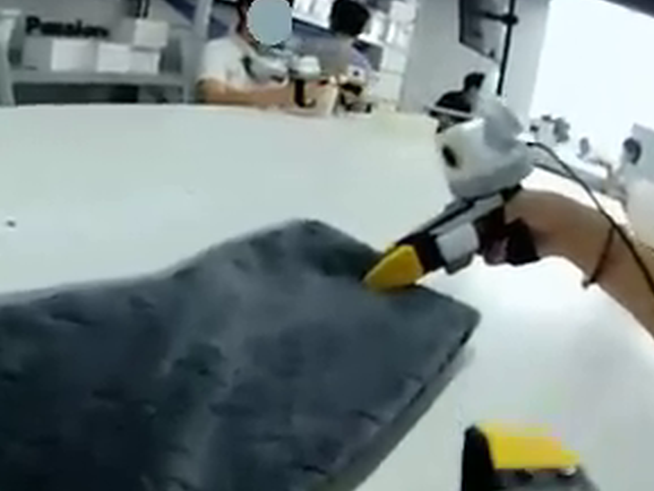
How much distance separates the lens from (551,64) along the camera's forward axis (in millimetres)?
4957

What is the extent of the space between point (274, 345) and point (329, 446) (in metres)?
0.08

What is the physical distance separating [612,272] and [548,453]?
35.4 centimetres

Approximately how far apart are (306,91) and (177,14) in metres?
1.97

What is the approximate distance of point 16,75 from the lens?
1.66 metres

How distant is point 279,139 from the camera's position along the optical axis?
0.99 meters

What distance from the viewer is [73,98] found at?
236.1 cm

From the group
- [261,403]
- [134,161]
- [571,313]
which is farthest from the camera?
[134,161]

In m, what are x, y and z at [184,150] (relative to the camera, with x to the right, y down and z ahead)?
(-0.226, -0.152, 0.727)

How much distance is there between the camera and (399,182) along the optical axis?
0.87 metres

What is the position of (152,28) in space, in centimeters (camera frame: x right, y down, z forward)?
(-89.3, -116.6, 223.3)

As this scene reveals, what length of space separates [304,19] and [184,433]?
3.66 meters

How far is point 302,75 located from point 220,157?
0.82 metres

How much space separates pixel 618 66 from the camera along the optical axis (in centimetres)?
452.6

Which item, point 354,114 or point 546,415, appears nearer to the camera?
point 546,415

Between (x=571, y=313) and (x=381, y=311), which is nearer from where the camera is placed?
(x=381, y=311)

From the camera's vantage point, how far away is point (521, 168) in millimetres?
385

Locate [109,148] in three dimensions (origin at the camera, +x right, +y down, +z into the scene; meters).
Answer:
(-0.323, -0.146, 0.652)

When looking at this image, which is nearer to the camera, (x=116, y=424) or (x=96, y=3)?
(x=116, y=424)

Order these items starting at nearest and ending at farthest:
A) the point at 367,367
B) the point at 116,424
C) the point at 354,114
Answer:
1. the point at 116,424
2. the point at 367,367
3. the point at 354,114

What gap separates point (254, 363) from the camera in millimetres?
254

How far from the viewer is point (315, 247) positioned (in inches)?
15.94

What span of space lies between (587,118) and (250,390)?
578.1 cm
